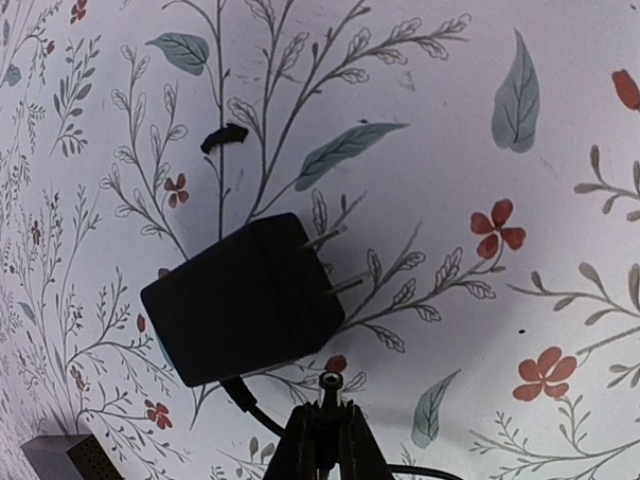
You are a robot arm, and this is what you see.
[INFO] the spot at pixel [148, 370] depth value: 14 cm
[INFO] the spot at pixel [244, 118] distance to camera: 11 cm
[INFO] d(the spot at pixel [445, 413], the spot at pixel [148, 370]): 12 cm
[INFO] distance camera to the spot at pixel [589, 348]: 8 cm
[INFO] nearer to lens (the spot at pixel [445, 413] / the spot at pixel [188, 256]): The spot at pixel [445, 413]
[INFO] the spot at pixel [213, 60]/the spot at pixel [586, 167] farther from lens: The spot at pixel [213, 60]
